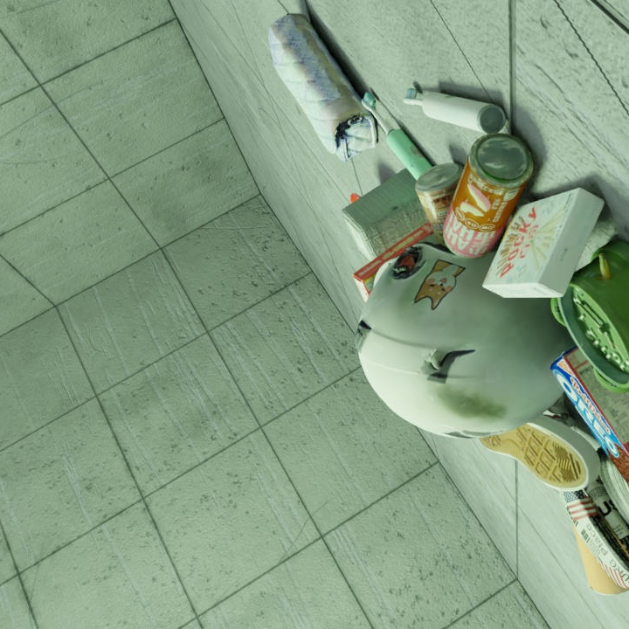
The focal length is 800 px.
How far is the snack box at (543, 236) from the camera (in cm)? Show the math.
Edges: (570, 189), (524, 298)
Physical span ≈ 10.2 cm
Span in pixels = √((570 - 524)² + (298 - 189)²) = 118 px
Distance from the camera = focal length · physical span / span in pixels = 800 · 10.2 / 118 = 69.2 cm
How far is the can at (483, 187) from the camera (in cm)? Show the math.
Edges: (511, 134), (466, 257)
Physical span ≈ 12.3 cm
Span in pixels = √((511 - 466)² + (257 - 134)²) = 131 px
Distance from the camera = focal length · physical span / span in pixels = 800 · 12.3 / 131 = 75.1 cm
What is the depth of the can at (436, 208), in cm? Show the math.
Edges: (460, 164), (439, 242)
Physical span ≈ 9.2 cm
Span in pixels = √((460 - 439)² + (242 - 164)²) = 81 px
Distance from the camera = focal length · physical span / span in pixels = 800 · 9.2 / 81 = 90.9 cm
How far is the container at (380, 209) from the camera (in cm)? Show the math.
Edges: (347, 225), (415, 181)
Physical span ≈ 10.9 cm
Span in pixels = √((415 - 347)² + (225 - 181)²) = 81 px
Distance from the camera = focal length · physical span / span in pixels = 800 · 10.9 / 81 = 107.7 cm
